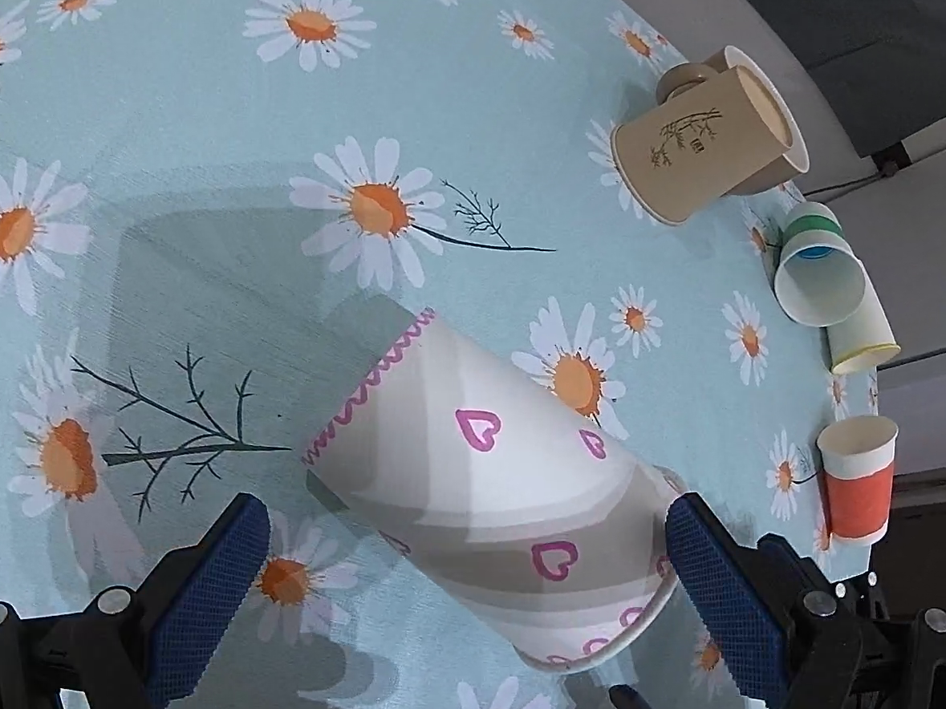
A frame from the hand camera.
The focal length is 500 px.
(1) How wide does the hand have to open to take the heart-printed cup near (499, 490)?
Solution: 55 millimeters
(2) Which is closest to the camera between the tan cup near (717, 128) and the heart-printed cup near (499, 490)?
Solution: The heart-printed cup
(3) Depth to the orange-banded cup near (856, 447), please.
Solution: 274 millimeters
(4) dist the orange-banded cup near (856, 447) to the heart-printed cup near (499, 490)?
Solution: 330 millimeters
